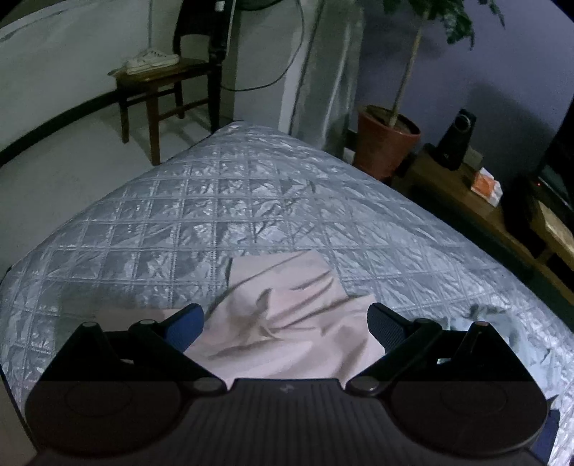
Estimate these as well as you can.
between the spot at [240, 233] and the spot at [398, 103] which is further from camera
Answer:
the spot at [398, 103]
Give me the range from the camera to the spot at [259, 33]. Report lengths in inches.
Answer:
31.9 inches
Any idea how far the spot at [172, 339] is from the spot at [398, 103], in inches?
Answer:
37.7 inches
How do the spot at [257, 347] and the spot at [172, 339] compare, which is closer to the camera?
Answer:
the spot at [172, 339]
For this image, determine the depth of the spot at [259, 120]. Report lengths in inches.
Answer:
42.4 inches
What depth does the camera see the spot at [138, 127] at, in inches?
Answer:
53.1 inches
